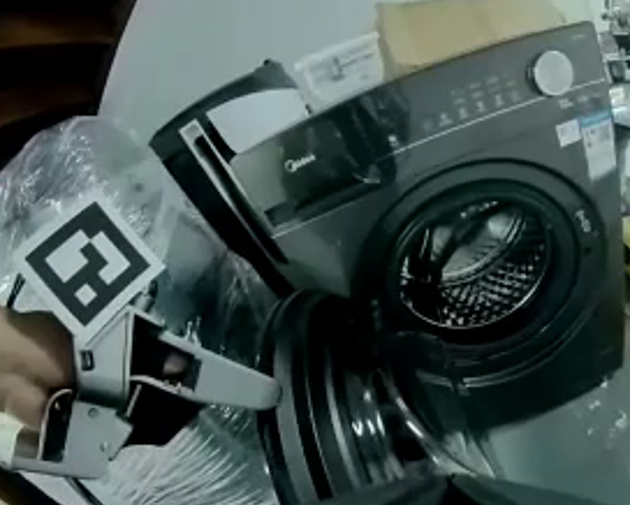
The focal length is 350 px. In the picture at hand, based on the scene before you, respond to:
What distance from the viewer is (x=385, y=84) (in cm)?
46.0

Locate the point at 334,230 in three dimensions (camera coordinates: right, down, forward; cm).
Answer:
(3.0, -3.5, 56.8)

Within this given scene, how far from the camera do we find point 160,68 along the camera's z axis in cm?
163.3

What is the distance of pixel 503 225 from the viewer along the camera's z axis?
890 millimetres

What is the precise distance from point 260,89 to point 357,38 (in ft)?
2.088

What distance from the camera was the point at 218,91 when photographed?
1.220 m

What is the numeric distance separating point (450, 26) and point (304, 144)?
0.749 m

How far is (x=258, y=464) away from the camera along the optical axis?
0.662m

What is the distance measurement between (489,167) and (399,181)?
140mm

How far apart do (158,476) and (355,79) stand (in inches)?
32.96

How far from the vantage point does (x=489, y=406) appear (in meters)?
0.696

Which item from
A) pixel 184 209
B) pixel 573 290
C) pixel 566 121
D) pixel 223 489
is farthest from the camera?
pixel 184 209

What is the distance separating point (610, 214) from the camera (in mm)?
469

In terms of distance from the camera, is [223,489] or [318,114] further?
[223,489]

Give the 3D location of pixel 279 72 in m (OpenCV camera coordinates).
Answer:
(-0.158, -0.650, 1.295)

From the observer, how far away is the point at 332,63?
651 millimetres

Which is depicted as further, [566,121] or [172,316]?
[172,316]

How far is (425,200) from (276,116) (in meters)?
0.850

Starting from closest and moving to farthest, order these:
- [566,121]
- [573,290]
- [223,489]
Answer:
[566,121] < [573,290] < [223,489]

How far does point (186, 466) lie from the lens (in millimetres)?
622

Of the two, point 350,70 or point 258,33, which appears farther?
point 258,33

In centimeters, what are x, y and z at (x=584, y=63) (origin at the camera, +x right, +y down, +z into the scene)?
(36.3, -30.2, 38.9)

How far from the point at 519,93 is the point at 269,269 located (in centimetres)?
109.9
